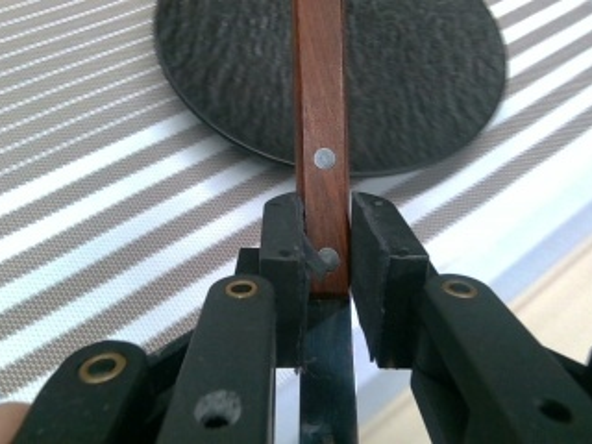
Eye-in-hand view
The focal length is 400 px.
1. Of pixel <541, 172> and pixel <309, 178>, which has the smaller depth?
Pixel <309, 178> is closer to the camera.
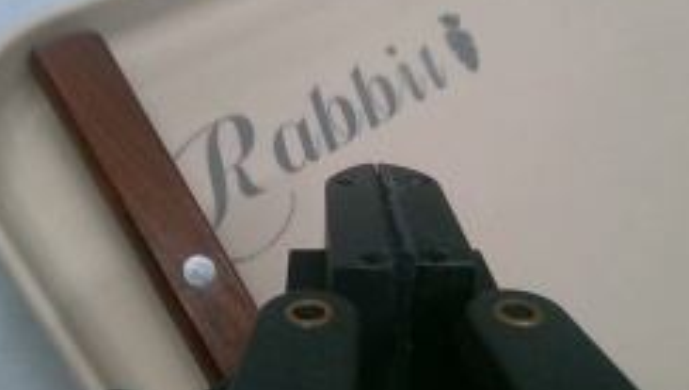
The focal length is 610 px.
2. Of pixel <501, 89> and the brown wooden handle located at <139, 187>, which has the smaller depth?
The brown wooden handle located at <139, 187> is closer to the camera.
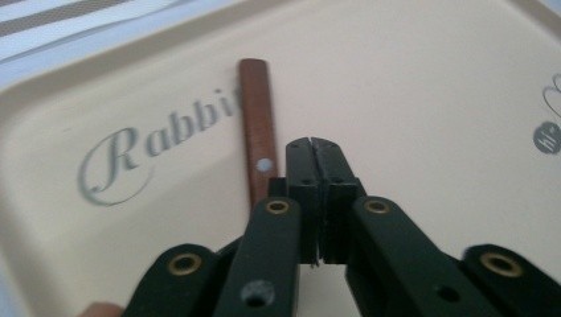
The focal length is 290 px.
3. Of the brown wooden handle located at <258, 132> and pixel <524, 28>, which has the smaller depth?
The brown wooden handle located at <258, 132> is closer to the camera.
